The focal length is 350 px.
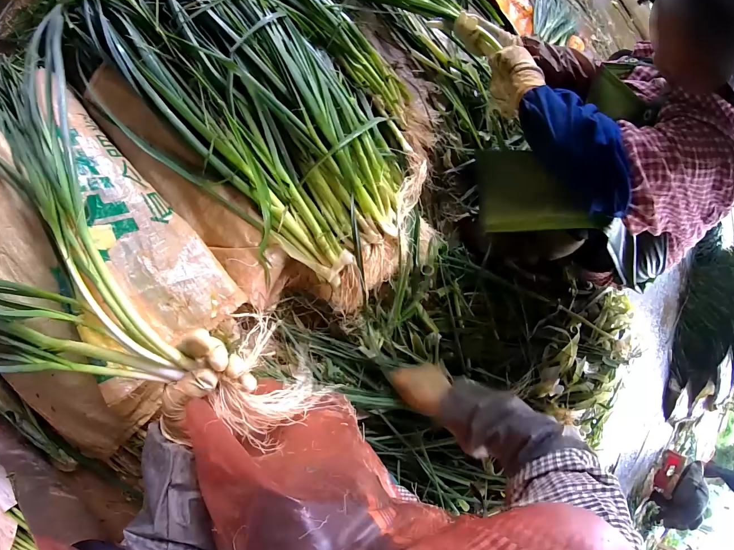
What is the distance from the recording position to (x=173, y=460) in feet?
0.851

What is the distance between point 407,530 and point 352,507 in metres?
0.088

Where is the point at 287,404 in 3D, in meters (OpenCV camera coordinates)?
(-0.079, 0.134, 0.333)

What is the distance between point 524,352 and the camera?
2.127ft

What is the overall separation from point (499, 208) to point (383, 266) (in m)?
0.221

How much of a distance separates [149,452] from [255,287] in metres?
0.305

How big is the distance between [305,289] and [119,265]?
324 mm

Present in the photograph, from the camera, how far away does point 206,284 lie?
0.431 m

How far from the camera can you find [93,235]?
329 mm

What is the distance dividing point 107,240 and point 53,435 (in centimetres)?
45.9

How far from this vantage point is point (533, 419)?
0.373 m

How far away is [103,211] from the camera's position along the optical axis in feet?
1.117

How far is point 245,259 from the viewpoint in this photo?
49.8 centimetres

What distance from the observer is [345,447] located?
12.20 inches

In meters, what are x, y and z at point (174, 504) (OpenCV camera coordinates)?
(-0.180, 0.229, 0.245)

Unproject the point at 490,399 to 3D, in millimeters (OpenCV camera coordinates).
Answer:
(180, 173, 448)

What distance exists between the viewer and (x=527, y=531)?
6.26 inches

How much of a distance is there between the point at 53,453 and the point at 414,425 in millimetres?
733
